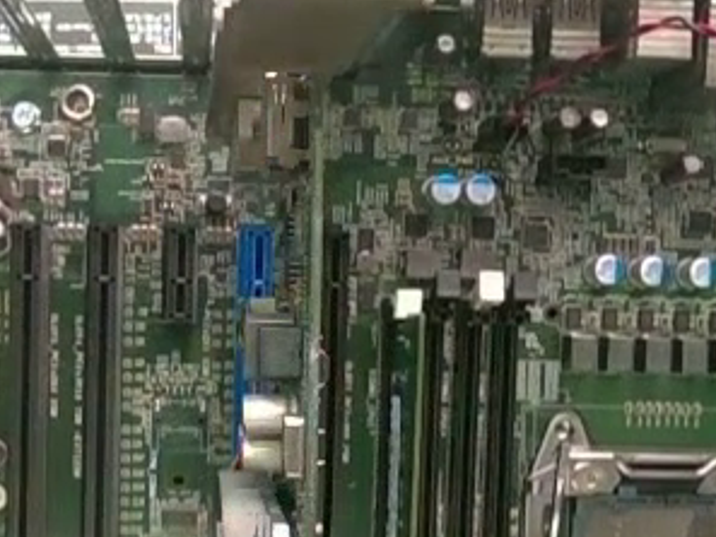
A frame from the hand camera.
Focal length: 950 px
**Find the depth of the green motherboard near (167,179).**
about 25.8 cm

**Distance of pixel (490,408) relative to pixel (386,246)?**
about 5.3 cm

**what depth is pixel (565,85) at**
about 27.3 cm

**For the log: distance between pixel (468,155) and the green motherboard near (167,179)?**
about 8.3 cm

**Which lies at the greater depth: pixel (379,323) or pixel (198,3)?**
pixel (379,323)

